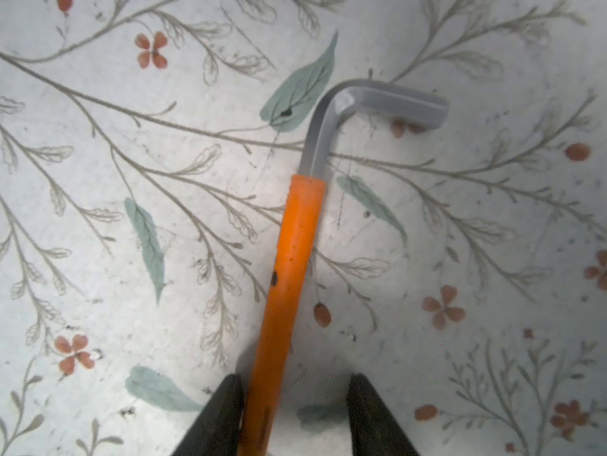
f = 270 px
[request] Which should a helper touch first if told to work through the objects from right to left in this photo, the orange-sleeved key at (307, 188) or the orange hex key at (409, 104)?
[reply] the orange hex key
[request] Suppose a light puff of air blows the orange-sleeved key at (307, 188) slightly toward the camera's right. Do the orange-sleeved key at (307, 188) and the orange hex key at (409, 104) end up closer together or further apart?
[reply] closer together
